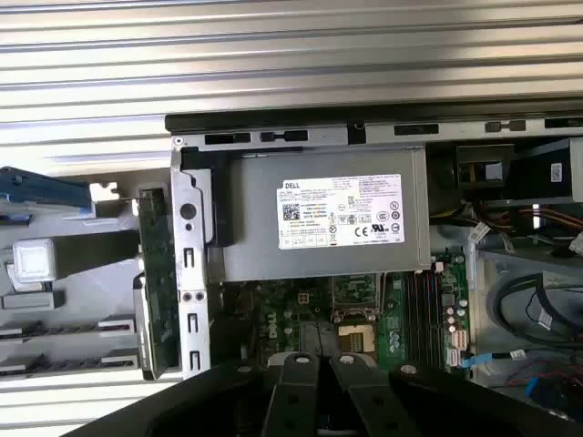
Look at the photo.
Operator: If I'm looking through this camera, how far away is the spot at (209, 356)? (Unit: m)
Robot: I'd say 0.207 m.
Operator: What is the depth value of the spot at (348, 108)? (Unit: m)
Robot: About 0.212 m from the camera.
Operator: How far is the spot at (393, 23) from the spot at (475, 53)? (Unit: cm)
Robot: It comes to 9.1 cm.
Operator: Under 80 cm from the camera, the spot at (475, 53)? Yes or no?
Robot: Yes
